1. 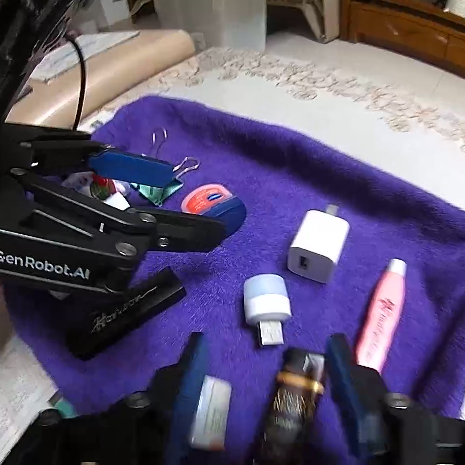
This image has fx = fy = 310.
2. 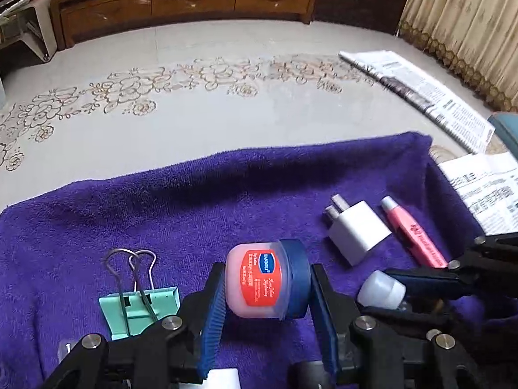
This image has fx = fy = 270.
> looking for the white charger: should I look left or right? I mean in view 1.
Right
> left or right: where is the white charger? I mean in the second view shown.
Right
